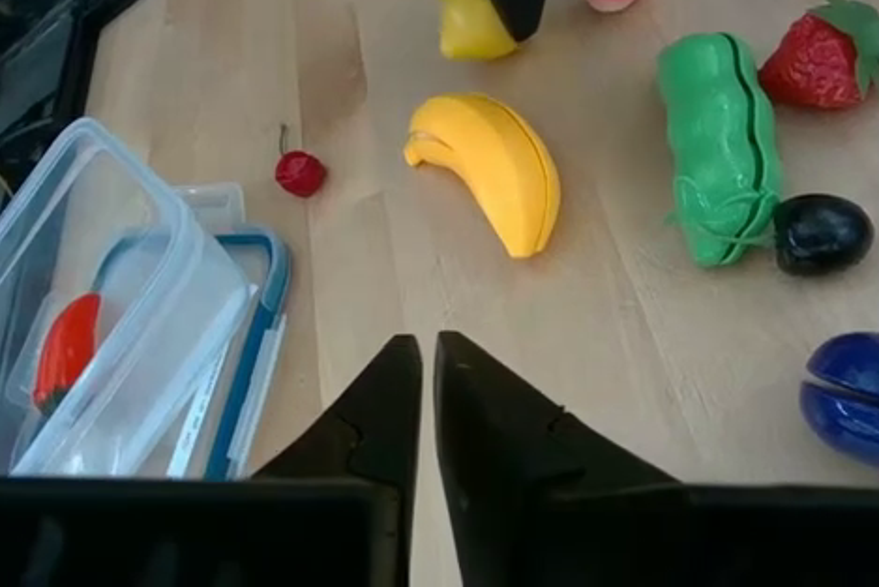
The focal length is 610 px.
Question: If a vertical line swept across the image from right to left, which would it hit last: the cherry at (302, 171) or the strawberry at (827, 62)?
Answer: the cherry

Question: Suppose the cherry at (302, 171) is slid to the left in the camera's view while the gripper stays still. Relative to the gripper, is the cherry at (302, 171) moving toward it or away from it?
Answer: away from it

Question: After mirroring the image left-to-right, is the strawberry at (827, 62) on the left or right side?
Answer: left

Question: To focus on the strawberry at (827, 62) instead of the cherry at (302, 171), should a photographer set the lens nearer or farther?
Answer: nearer

